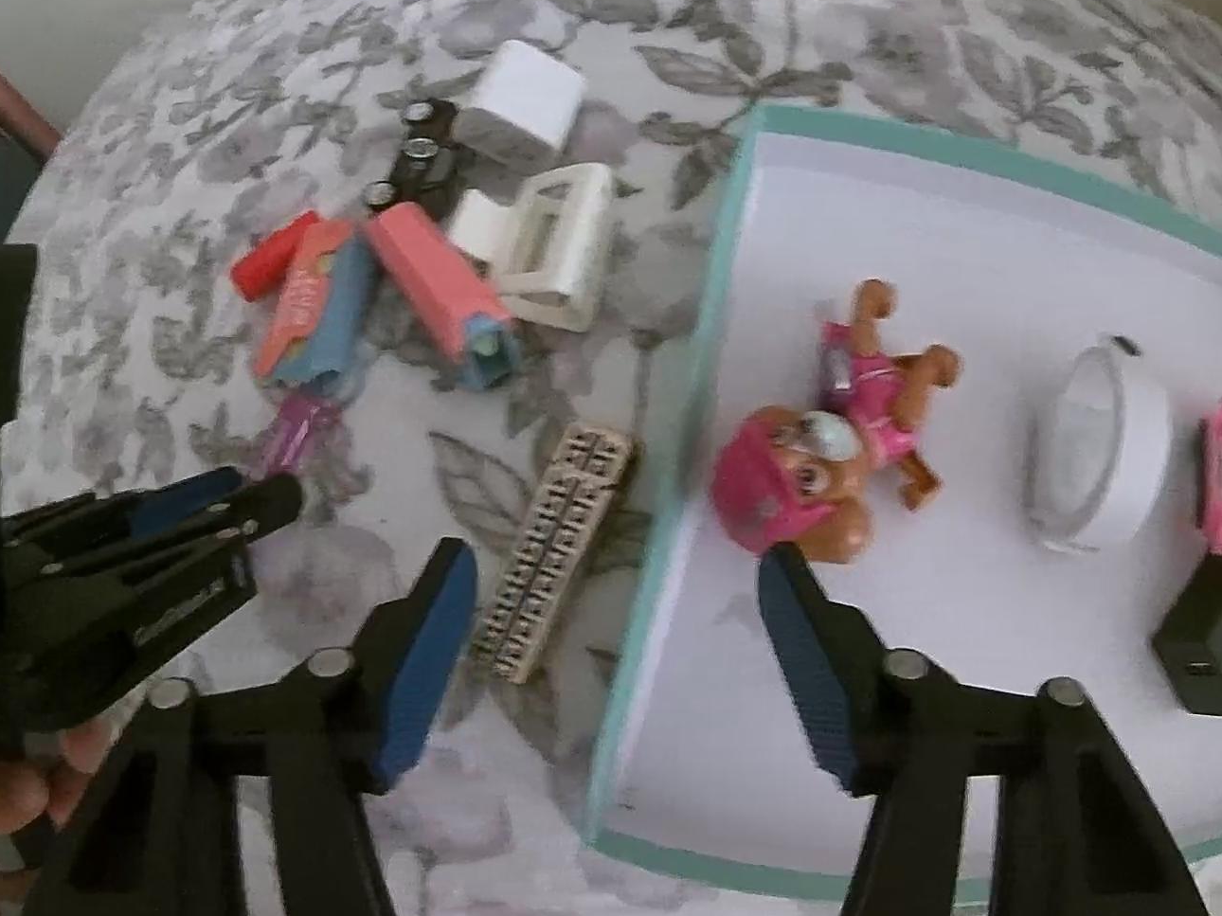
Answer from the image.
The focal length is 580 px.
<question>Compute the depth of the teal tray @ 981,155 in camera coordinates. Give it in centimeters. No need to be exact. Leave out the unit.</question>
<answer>16</answer>
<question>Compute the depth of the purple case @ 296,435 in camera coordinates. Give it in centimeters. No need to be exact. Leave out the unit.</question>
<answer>20</answer>
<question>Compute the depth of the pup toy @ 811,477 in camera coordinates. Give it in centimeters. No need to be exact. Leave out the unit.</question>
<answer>13</answer>
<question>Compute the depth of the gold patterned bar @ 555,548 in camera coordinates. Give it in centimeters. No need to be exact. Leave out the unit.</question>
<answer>16</answer>
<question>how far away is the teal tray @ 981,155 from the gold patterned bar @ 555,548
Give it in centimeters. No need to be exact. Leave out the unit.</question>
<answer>19</answer>
